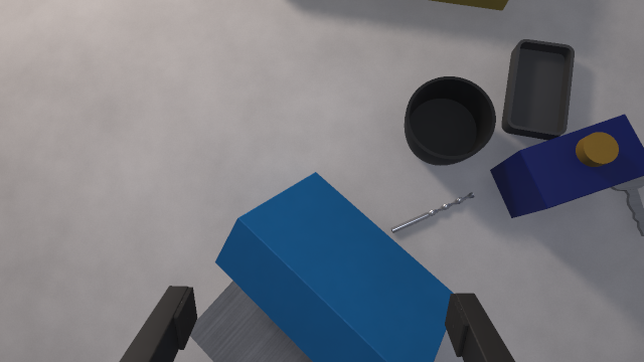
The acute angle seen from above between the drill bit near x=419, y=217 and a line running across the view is 23 deg.
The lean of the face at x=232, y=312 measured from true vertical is 90 deg.
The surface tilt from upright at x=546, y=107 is 90 deg.
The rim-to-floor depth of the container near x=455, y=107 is 1 inch.
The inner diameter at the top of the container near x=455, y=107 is 2 inches.
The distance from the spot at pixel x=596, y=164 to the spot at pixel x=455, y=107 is 4 inches.
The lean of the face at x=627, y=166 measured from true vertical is 90 deg.
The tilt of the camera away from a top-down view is 13 deg.
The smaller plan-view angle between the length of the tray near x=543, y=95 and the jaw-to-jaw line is 79 deg.
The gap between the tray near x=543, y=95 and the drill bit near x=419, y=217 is 2 inches.
